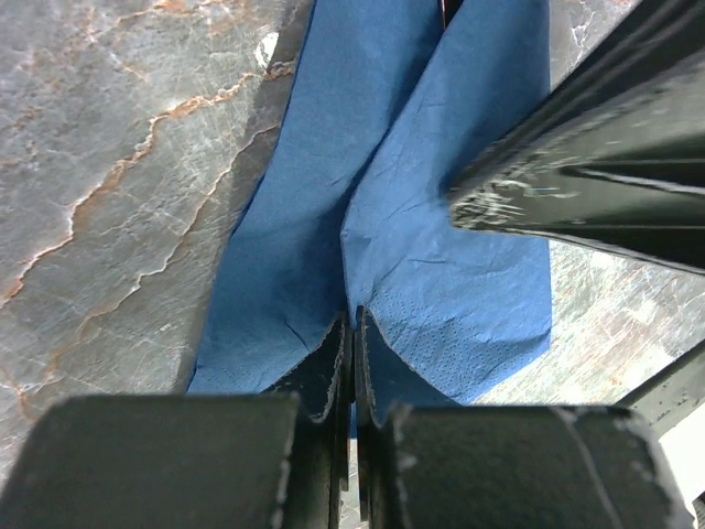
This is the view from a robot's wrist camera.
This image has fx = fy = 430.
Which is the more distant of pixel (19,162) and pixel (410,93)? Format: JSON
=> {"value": "pixel (410,93)"}
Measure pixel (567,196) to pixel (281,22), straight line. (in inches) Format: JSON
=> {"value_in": 3.4}
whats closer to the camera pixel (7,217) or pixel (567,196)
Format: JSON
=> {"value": "pixel (7,217)"}
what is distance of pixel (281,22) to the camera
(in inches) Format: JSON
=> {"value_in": 3.9}
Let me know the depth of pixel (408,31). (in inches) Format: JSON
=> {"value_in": 4.5}
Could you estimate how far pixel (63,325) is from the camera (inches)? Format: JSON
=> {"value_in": 4.2}
